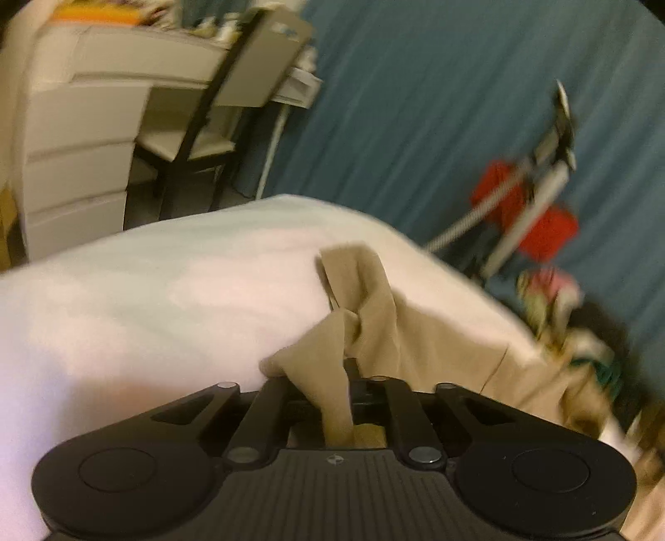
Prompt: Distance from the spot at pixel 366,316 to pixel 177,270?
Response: about 0.117 m

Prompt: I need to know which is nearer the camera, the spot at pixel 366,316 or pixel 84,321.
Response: pixel 84,321

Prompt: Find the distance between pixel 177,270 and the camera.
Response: about 0.167 m

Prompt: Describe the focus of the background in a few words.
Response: Soft and blurry

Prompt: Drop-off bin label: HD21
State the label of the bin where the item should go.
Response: HD21

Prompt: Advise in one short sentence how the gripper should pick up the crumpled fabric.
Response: Pinch a raised fold of the cloth gently and lift it slowly so it doesn't snag.

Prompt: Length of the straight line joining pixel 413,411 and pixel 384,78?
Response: about 1.580 m

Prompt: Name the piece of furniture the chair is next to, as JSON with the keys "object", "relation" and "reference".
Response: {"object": "chair", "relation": "next to", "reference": "white desk with drawers"}

